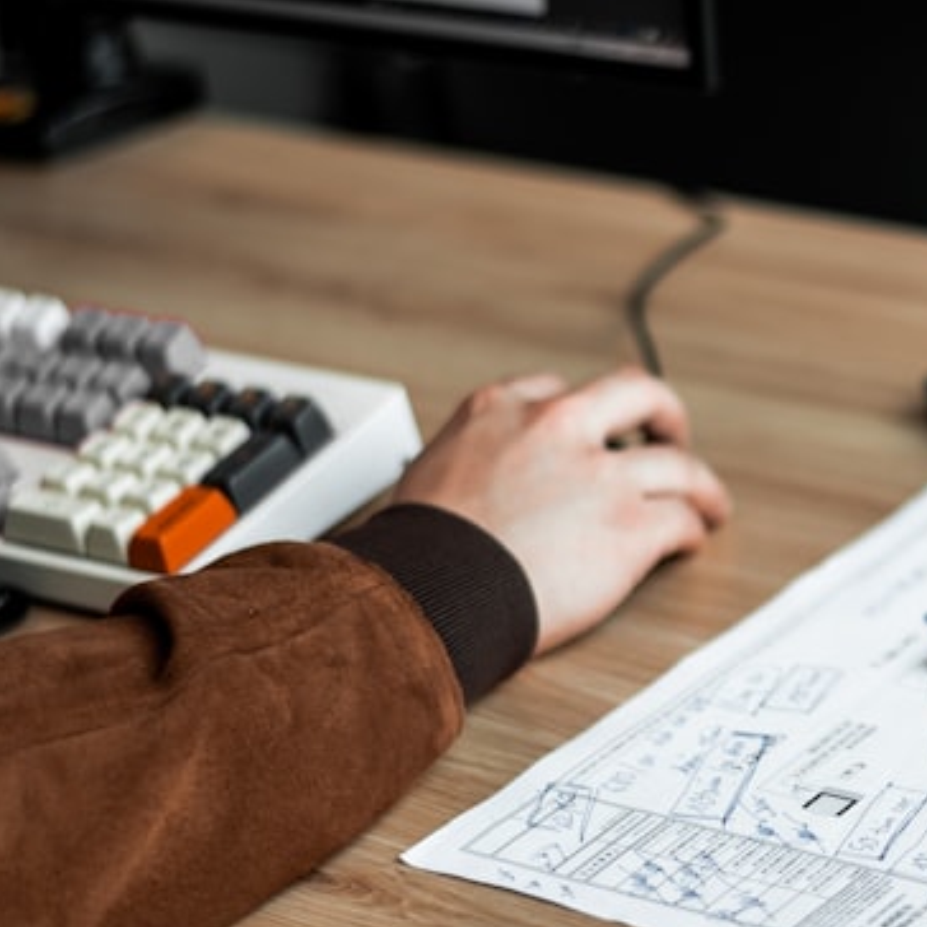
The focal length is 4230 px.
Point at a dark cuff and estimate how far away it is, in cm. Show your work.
Pixel: (457, 587)
Endpoints: (383, 510), (525, 660)
Size in the image = sqrt((525 - 383)^2 + (660 - 510)^2) = 207 px
Real size: about 6.7 cm
Depth = focal length * real size / size in the image = 4230 * 6.7 / 207 = 136.9 cm
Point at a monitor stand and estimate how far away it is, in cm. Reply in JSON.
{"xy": [67, 82], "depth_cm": 190.4}
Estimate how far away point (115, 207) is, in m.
1.833
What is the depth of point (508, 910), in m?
1.267
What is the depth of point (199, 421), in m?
1.485
